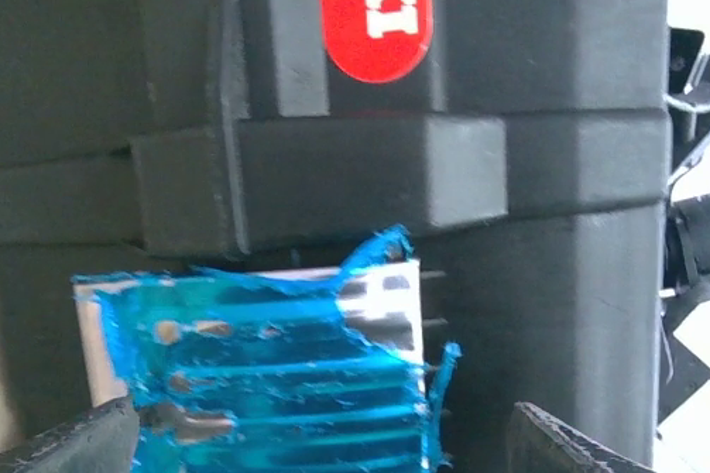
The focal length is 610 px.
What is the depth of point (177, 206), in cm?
16.0
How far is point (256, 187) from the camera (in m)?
0.15
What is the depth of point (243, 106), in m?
0.15
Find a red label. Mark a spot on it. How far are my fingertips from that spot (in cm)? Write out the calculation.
Where the fingertips would meet: pixel (321, 414), depth ≈ 14.8 cm
Red label: pixel (376, 2), depth ≈ 14.9 cm
Ahead = object depth − fingertip depth = 14.9 − 14.8 = 0.1 cm
Right of the fingertips ≈ 1.3 cm
Down from the fingertips ≈ -10.2 cm
Straight-line distance = √(ahead² + right² + down²) = √(0.1² + 1.3² + (-10.2)²) = 10.3 cm
